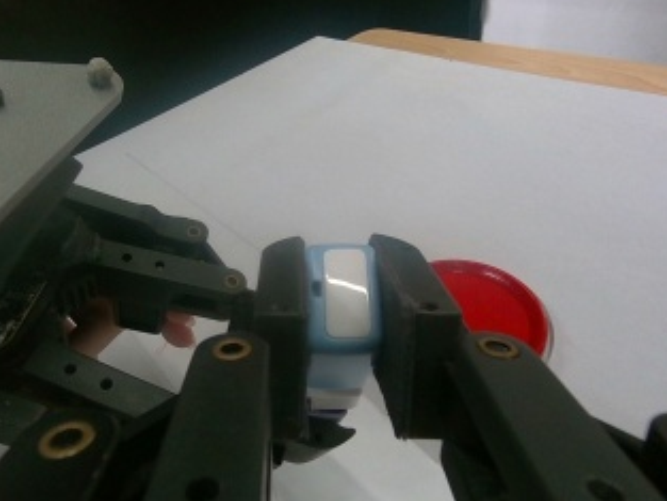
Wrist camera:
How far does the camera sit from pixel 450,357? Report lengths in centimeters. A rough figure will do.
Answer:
8 cm.
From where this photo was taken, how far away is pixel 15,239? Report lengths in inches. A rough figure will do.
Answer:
4 in.
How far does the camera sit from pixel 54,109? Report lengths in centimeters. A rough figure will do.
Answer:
9 cm.
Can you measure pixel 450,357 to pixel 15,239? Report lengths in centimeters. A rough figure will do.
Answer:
10 cm.
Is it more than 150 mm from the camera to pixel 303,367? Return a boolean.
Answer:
False
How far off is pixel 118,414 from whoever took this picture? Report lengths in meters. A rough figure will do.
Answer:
0.12 m.
